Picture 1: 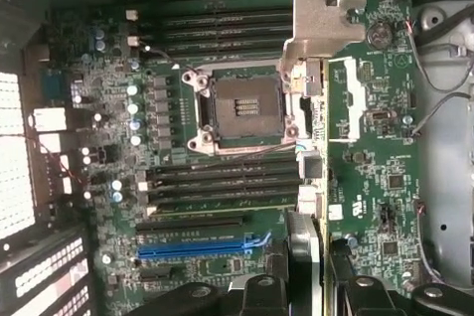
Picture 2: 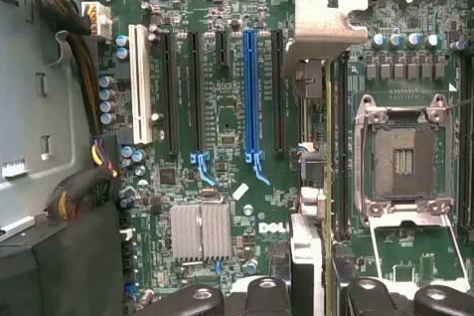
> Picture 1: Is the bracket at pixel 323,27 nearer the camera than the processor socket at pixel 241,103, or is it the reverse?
The bracket
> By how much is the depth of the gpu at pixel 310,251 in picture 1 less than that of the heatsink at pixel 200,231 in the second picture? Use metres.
0.162 meters
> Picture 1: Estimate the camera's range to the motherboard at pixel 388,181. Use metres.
0.335 meters
